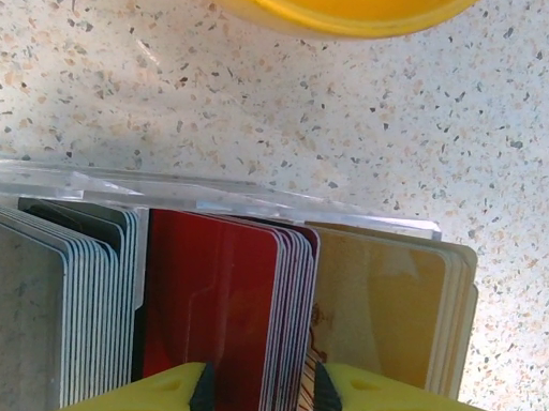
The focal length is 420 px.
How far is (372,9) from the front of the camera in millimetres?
102

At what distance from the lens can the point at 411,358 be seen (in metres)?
0.08

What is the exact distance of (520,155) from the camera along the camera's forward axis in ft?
0.63

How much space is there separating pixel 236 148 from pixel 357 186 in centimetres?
5.0

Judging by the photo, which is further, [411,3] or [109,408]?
[411,3]

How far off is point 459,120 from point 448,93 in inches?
0.48

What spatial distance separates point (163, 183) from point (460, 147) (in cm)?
12.3

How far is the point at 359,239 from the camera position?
93 millimetres

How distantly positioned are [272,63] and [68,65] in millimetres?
64

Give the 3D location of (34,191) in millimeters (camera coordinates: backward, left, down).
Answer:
(-117, 69, -4)

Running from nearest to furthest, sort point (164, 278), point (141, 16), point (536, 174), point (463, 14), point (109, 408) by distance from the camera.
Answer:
point (109, 408)
point (164, 278)
point (141, 16)
point (463, 14)
point (536, 174)

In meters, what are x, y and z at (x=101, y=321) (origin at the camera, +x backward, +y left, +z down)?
(-0.083, 0.035, 0.024)

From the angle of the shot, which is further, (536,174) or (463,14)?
(536,174)

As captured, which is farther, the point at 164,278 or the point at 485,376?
the point at 485,376

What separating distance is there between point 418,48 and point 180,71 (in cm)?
9.2

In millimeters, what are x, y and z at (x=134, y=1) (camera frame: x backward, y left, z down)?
(-127, 42, -61)

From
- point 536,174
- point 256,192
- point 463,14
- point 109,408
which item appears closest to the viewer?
point 109,408

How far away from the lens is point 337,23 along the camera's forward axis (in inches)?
3.45

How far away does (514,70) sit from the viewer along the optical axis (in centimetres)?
18.4

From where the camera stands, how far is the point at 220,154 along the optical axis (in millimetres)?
142

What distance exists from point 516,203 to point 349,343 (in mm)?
143

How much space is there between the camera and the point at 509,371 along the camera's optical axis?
21.0 centimetres

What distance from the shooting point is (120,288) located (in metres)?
0.08
